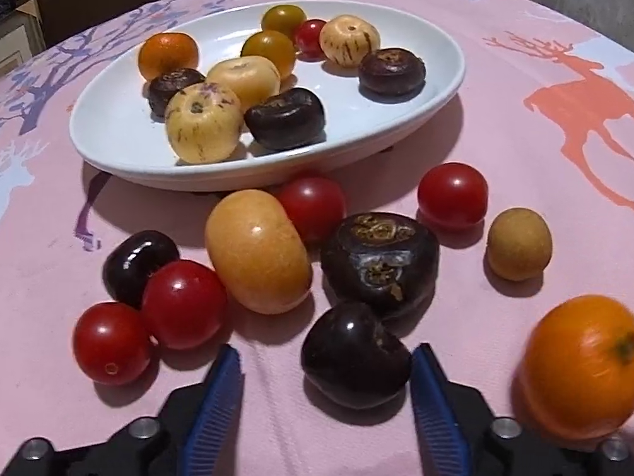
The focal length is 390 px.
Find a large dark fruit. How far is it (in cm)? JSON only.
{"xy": [380, 262], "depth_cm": 12.6}
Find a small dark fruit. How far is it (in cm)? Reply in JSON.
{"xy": [355, 357], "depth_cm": 10.5}
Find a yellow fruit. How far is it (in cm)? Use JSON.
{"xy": [257, 251], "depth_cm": 11.9}
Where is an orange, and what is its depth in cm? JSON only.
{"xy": [585, 367], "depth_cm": 8.5}
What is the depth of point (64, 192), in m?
0.208
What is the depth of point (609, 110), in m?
0.223
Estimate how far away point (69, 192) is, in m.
0.206
